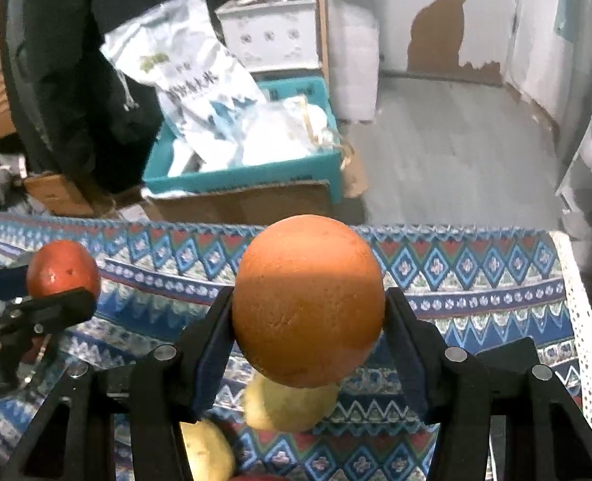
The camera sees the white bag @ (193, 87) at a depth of 50.1 centimetres.
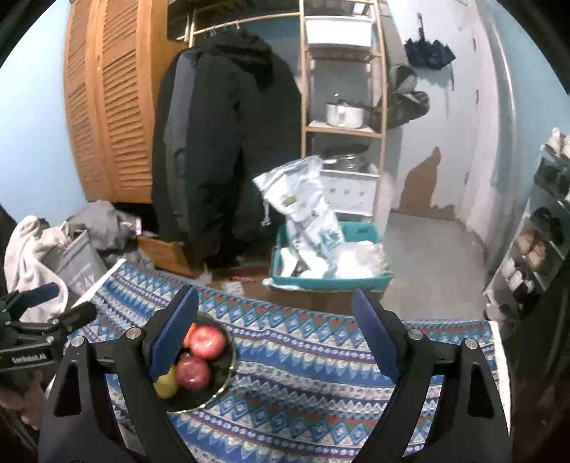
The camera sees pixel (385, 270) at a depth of 55.8 centimetres.
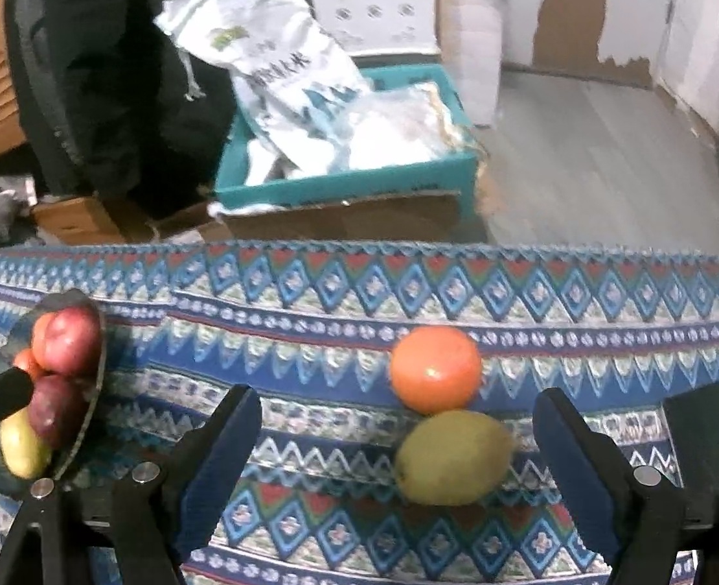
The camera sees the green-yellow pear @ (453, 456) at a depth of 21.2 centimetres.
